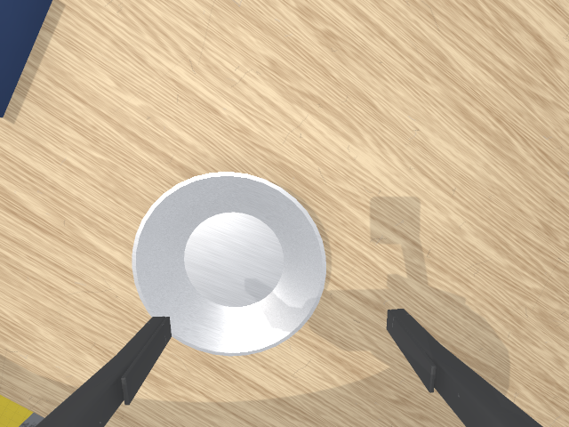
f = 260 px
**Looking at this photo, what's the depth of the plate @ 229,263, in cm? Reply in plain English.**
The picture puts the plate @ 229,263 at a depth of 22.4 cm.

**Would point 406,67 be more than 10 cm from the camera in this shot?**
Yes

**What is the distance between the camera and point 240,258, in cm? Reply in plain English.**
Relative to the camera, point 240,258 sits at a depth of 22.4 cm.

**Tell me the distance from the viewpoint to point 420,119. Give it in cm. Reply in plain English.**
In camera coordinates, point 420,119 has a depth of 20.9 cm.

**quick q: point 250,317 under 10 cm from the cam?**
No

